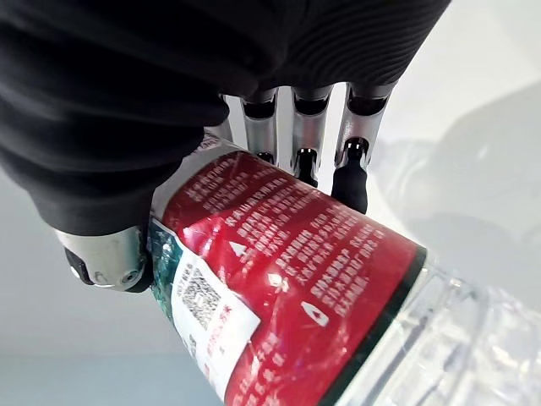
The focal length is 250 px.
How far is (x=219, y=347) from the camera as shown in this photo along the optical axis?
0.072 meters

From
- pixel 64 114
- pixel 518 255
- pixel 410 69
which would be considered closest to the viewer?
pixel 64 114

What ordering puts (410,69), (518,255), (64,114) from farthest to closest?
(410,69) → (518,255) → (64,114)

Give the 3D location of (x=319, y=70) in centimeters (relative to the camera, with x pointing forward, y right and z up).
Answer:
(7.2, 1.6, 4.0)

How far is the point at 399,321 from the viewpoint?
0.061 meters

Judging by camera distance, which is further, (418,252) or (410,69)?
(410,69)

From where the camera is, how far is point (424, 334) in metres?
0.060

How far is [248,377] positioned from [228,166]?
6.3cm

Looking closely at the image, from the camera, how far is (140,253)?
87mm

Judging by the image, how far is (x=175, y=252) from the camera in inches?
3.14

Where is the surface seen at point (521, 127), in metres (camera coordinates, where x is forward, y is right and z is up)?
(0.133, 0.136, 0.045)

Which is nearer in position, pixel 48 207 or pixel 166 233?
pixel 48 207

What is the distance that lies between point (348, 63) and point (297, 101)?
55mm

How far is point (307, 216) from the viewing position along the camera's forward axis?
78 millimetres

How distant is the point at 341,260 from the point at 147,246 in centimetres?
6.4

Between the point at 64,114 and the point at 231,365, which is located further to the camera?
the point at 231,365

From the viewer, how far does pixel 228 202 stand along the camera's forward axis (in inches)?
3.14

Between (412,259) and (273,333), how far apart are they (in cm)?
4.3

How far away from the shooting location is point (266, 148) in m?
0.143

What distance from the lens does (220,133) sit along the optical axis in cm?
11.9

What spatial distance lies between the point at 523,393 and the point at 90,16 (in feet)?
0.351

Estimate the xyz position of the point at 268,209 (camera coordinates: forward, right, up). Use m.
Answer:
(0.078, 0.001, 0.001)
